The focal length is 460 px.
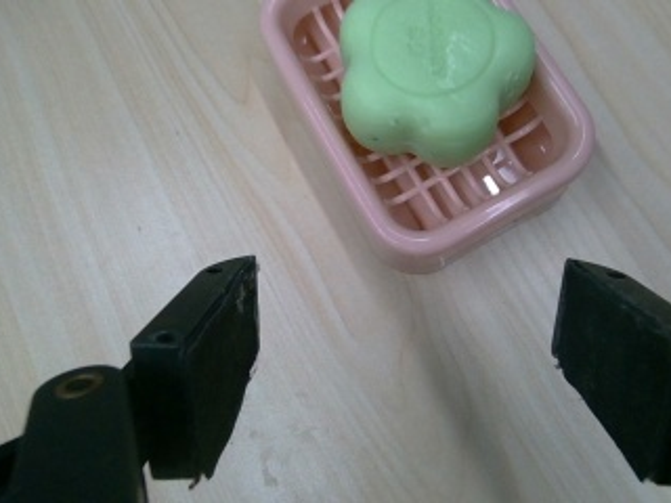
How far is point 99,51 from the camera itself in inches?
8.66

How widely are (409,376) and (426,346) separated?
0.013 meters

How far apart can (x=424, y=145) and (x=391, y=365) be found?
83 mm

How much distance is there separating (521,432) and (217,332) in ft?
0.435

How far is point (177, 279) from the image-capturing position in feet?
0.633

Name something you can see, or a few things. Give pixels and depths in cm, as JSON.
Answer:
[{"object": "dish", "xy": [443, 239], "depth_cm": 14.5}, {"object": "soap", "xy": [433, 70], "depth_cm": 13.6}]

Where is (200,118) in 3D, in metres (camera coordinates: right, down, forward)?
(-0.060, -0.059, 0.205)

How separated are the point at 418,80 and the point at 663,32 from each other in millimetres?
126

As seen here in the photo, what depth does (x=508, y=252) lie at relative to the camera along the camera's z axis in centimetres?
17.4

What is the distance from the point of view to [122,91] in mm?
214

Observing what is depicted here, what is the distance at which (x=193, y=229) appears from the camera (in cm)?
19.6

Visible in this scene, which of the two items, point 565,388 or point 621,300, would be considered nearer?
point 621,300

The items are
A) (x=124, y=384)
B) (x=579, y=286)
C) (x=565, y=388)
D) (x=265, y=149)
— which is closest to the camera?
(x=124, y=384)

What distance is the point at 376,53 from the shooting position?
0.456 feet

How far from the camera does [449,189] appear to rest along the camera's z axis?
0.163 meters

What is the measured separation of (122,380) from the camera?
2.60 inches

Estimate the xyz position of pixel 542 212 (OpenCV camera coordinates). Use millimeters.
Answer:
(81, -15, 174)

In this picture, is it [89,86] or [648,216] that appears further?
[89,86]
